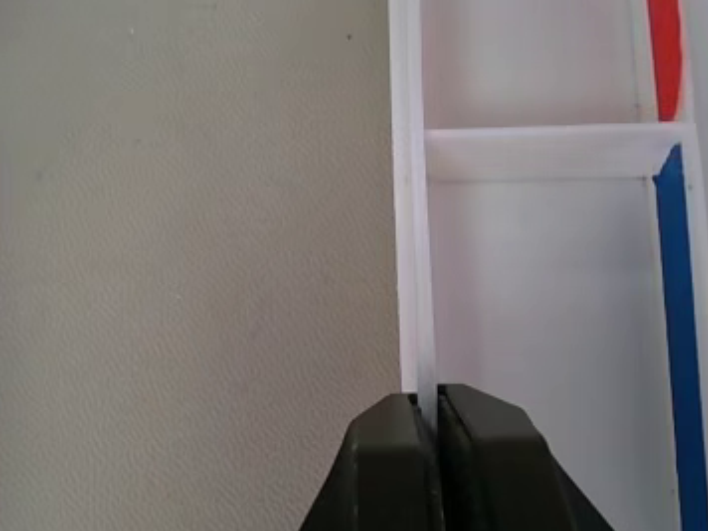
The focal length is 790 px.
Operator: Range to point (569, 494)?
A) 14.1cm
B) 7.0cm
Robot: B
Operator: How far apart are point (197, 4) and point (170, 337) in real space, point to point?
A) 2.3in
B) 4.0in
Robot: A
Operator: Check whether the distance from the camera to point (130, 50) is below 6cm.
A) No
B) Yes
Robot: A
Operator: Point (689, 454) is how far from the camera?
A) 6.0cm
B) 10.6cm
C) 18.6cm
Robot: B
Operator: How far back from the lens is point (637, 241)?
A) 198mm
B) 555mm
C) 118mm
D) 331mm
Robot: C
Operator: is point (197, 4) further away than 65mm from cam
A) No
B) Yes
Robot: B
